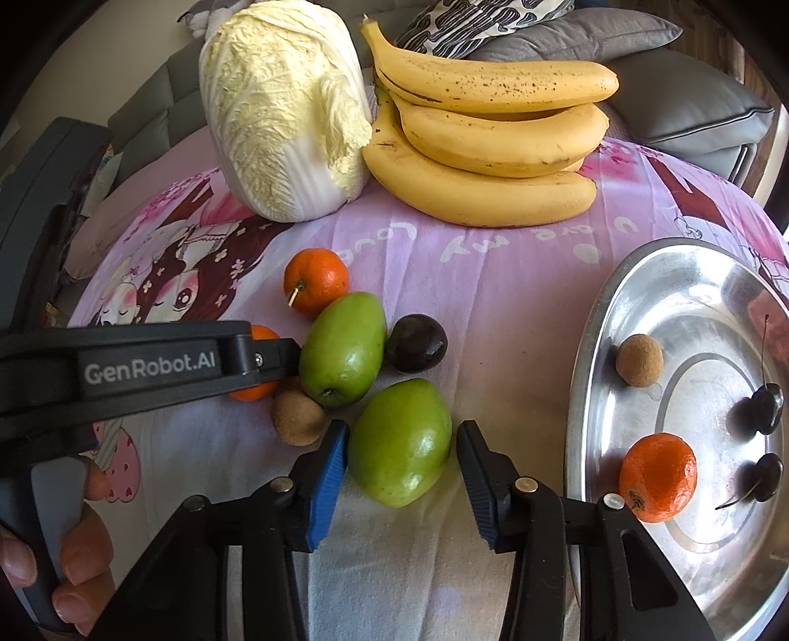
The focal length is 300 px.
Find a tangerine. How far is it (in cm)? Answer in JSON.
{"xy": [316, 274], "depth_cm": 14.7}
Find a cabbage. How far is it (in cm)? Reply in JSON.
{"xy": [286, 105], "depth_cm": 11.4}
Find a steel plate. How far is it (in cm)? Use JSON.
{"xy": [659, 299], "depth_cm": 12.1}
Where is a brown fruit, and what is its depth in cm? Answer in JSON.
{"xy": [639, 357], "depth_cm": 10.4}
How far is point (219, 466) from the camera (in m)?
0.136
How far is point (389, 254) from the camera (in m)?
0.178
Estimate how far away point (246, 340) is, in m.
0.075
